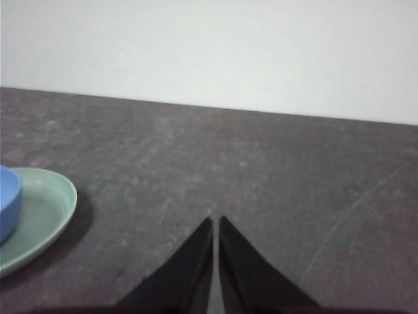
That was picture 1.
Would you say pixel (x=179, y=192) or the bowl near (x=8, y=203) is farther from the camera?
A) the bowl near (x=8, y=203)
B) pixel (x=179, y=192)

B

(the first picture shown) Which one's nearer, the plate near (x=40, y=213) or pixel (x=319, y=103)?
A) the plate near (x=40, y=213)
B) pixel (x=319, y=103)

A

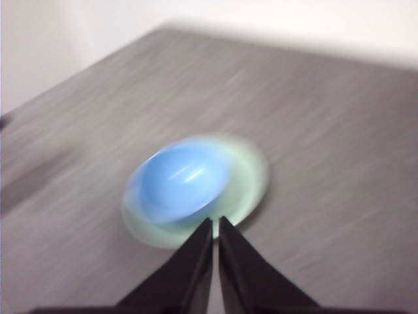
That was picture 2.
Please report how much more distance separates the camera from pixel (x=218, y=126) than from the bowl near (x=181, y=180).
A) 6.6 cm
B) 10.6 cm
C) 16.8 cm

B

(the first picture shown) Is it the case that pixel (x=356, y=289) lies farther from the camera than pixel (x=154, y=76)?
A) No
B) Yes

A

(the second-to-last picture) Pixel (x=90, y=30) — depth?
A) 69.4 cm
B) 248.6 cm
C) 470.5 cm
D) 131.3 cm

A

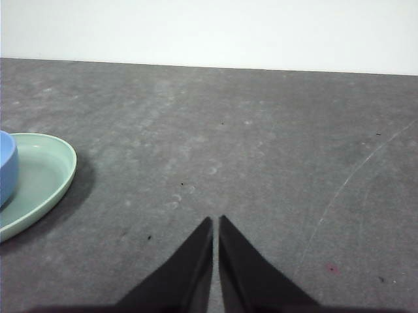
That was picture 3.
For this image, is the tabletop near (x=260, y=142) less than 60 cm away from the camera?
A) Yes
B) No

A

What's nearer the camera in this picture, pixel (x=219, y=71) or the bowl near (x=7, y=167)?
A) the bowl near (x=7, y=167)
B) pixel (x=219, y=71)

A

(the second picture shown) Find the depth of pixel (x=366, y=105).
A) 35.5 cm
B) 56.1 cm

B

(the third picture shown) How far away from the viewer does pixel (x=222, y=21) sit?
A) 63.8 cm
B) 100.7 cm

A

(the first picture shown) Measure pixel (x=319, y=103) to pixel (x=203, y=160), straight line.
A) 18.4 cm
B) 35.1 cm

B

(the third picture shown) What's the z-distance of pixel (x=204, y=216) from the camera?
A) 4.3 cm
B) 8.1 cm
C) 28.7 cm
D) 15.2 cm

C

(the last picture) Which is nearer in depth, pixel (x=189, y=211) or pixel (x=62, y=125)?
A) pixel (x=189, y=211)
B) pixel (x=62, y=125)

A

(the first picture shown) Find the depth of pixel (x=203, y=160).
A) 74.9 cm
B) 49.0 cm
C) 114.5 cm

B

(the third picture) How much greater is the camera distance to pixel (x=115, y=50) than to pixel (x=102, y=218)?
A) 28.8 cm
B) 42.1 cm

B

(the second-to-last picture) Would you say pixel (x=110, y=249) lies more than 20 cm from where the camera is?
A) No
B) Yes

B

